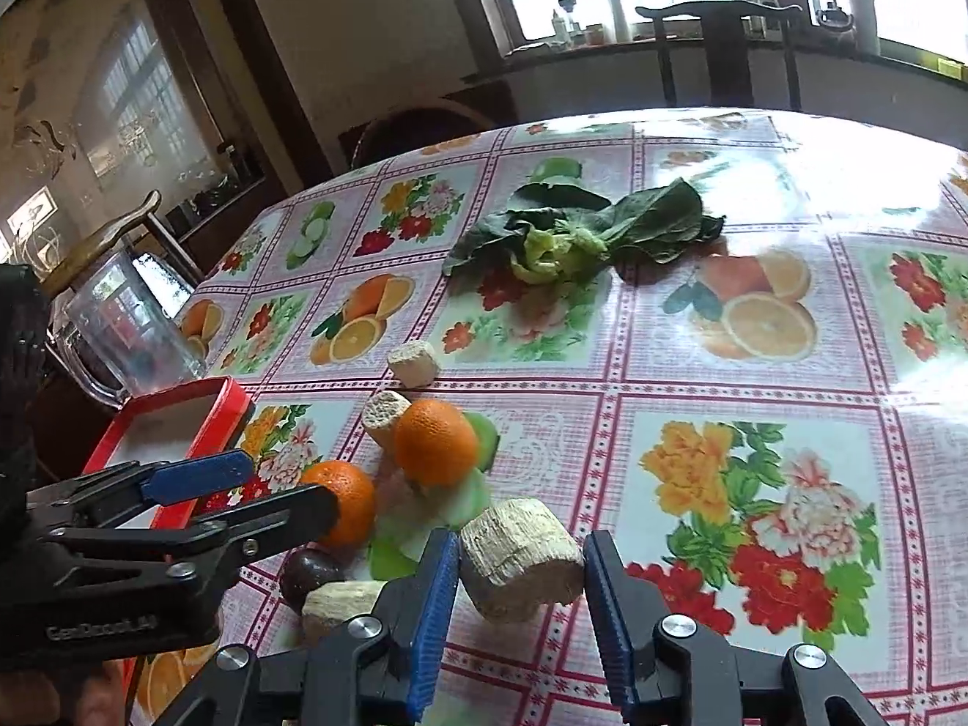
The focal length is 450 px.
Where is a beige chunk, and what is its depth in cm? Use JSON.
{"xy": [519, 563], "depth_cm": 10.9}
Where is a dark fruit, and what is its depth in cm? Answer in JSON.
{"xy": [304, 570], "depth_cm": 14.9}
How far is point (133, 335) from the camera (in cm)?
27.9
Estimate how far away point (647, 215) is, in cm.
23.6
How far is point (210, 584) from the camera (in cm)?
8.5
